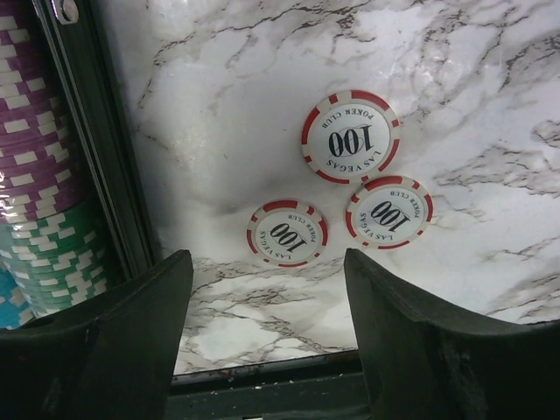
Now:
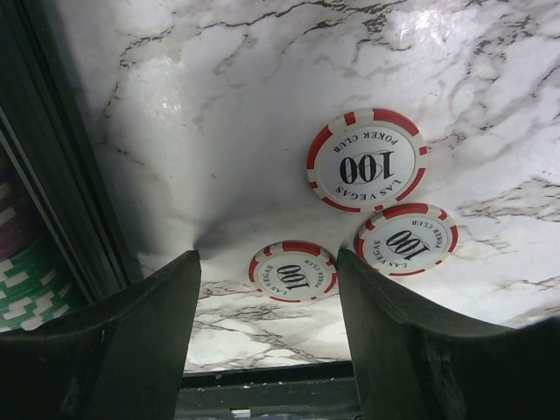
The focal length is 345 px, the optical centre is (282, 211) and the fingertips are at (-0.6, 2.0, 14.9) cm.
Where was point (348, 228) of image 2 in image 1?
[339, 201]
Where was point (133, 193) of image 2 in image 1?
[159, 176]
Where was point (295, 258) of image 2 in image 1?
[297, 234]
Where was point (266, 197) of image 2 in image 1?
[269, 173]
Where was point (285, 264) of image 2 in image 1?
[288, 241]
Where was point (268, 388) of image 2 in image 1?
[279, 388]
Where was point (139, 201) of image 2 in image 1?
[164, 183]
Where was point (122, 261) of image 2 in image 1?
[148, 237]
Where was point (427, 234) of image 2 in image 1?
[405, 204]
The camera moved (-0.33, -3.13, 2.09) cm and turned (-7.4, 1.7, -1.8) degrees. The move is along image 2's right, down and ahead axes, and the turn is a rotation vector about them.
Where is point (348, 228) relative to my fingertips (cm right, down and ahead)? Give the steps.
Match in image 1: (339, 201)
Lens distortion: small
Without the rotation = (339, 201) rotated by (7.4, -1.7, 1.8) degrees = (330, 158)
Disparity in y = 158 - 228 = -70 px
Pixels from centre = 158 - 211 = -53 px
Depth = (focal length · move down - pixels from centre · move ahead) / disparity = (345 · (-3.13) - (-53) · 2.09) / (-70) = (-1079.85 - (-110.77)) / (-70) = -969.08 / (-70) = 13.8 cm
Right of the camera = (x - centre x) · depth / focal length = (348 - 282) · 13.8 / 345 = 2.6 cm
Down from the camera = (y - centre y) · depth / focal length = (228 - 211) · 13.8 / 345 = 0.7 cm
Offset = (right, down, depth) - fingertips = (2.6, 0.7, 13.8) - (-0.6, 2.0, 14.9) = (3.2, -1.3, -1.1) cm
Is that point where the fingertips would close? maybe
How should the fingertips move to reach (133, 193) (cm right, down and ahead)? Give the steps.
Match in image 1: (159, 176)
Lens distortion: small
Without the rotation = (159, 176) rotated by (7.4, -1.7, 1.8) degrees = (146, 125)
Disparity in y = 125 - 193 = -68 px
Pixels from centre = 125 - 211 = -86 px
Depth = (focal length · move down - pixels from centre · move ahead) / disparity = (345 · (-3.13) - (-86) · 2.09) / (-68) = (-1079.85 - (-179.74)) / (-68) = -900.11 / (-68) = 13.2 cm
Right of the camera = (x - centre x) · depth / focal length = (133 - 282) · 13.2 / 345 = -5.7 cm
Down from the camera = (y - centre y) · depth / focal length = (193 - 211) · 13.2 / 345 = -0.7 cm
Offset = (right, down, depth) - fingertips = (-5.7, -0.7, 13.2) - (-0.6, 2.0, 14.9) = (-5.1, -2.7, -1.7) cm
Is that point where the fingertips would close? no
